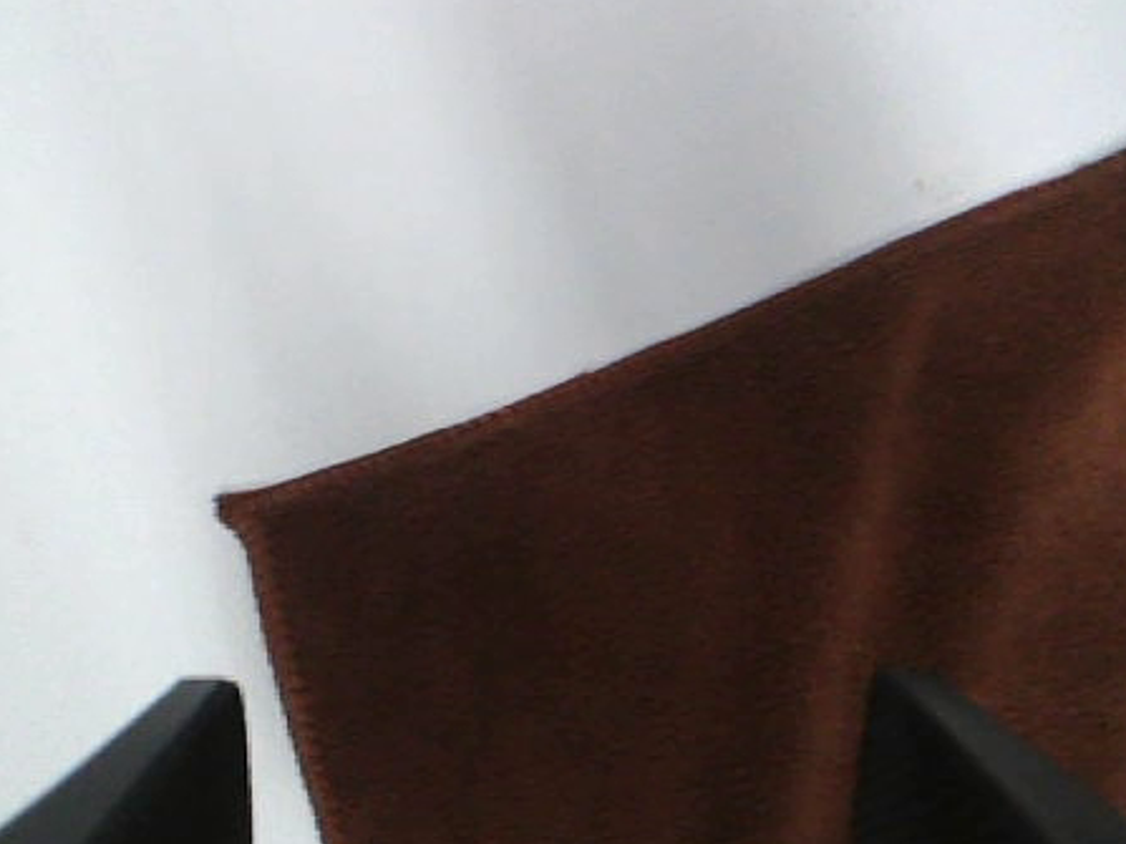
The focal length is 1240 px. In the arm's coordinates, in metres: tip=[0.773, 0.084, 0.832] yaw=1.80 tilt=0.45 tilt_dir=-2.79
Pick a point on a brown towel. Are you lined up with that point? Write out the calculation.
Brown towel: pixel (1034, 457)
Where the gripper would land: (571, 663)
Offset right in the image ≈ 0.083 m
Offset up in the image ≈ 0.038 m
Image right, in the arm's axes = (cos(yaw), sin(yaw)) = (cos(1.80), sin(1.80)) = (-0.227, 0.974)
Image up, in the arm's axes = (-sin(yaw), cos(yaw)) = (-0.974, -0.227)
Move = offset right · image right + offset up · image up = 0.083 · (-0.227, 0.974) + 0.038 · (-0.974, -0.227) = (-0.056, 0.072) m
Target = tip + move = (0.773, 0.084) + (-0.056, 0.072) = (0.717, 0.156) m
Length of the move = √((-0.056)² + 0.072²) = 0.091 m
Lined up (within 0.02 m)? 0.091 ≥ 0.02, so no
